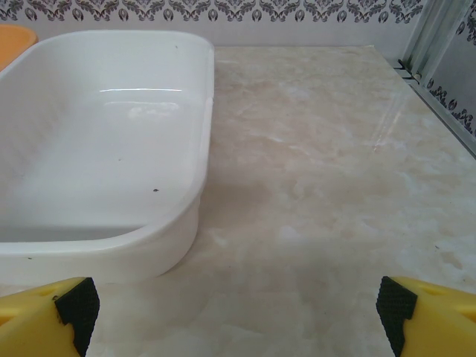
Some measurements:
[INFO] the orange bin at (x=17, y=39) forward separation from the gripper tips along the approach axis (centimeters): 25.1
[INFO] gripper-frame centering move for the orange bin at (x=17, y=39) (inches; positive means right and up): -8.6, 2.9
